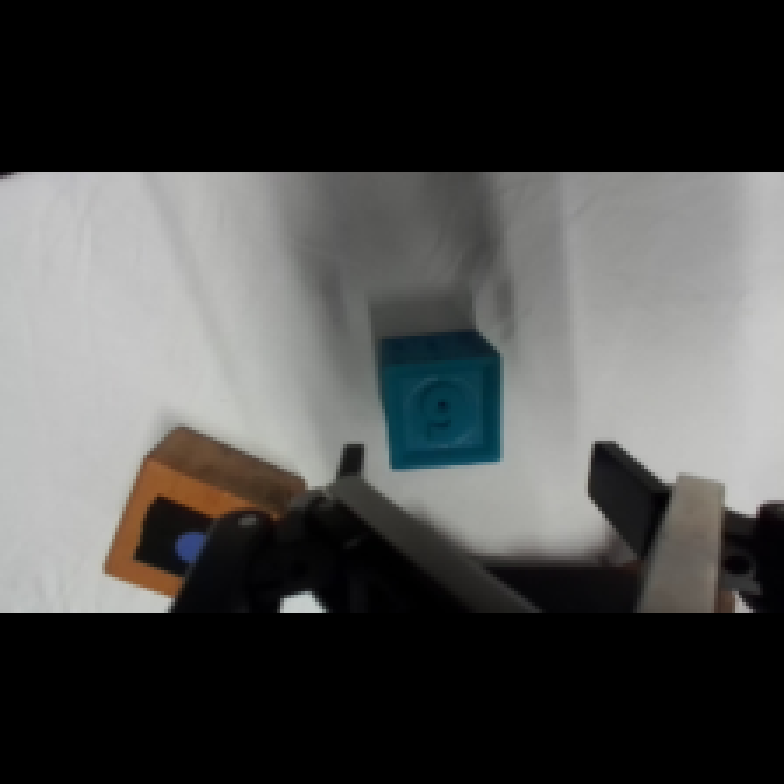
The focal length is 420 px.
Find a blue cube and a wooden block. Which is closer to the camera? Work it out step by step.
Blue cube: pixel (439, 393), depth ≈ 20.2 cm
Wooden block: pixel (194, 481), depth ≈ 22.8 cm
Compare the depths: 20.2 < 22.8
Answer: blue cube
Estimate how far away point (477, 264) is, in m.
0.23
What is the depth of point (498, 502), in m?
0.28
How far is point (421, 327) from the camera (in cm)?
23.9
